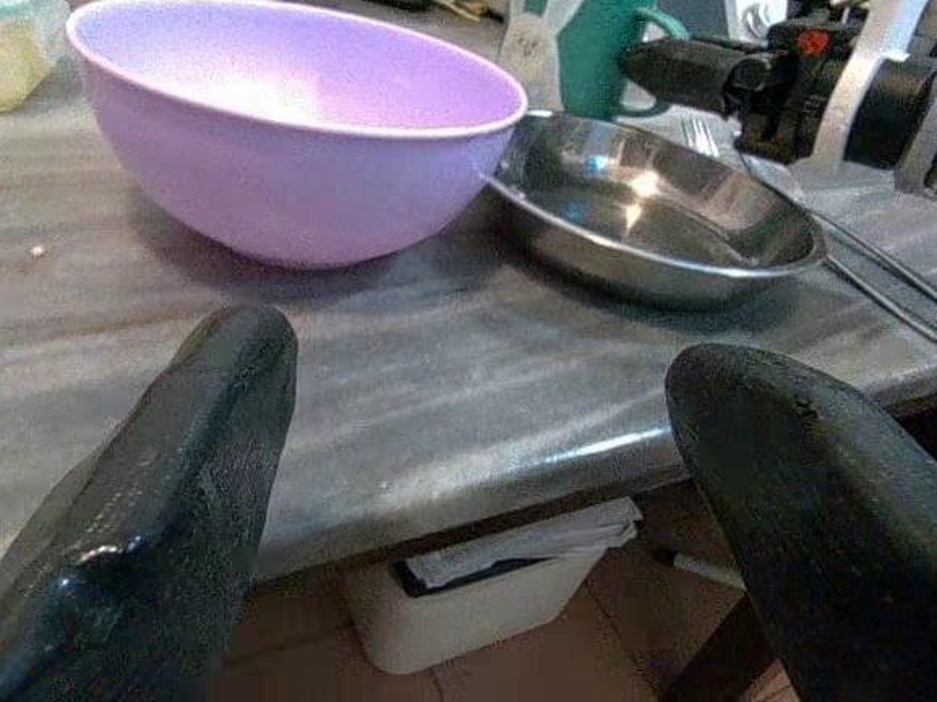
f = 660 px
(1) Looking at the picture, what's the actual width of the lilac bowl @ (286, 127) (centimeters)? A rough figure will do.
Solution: 12 cm
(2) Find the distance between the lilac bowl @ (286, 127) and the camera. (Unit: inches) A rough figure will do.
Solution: 6 in
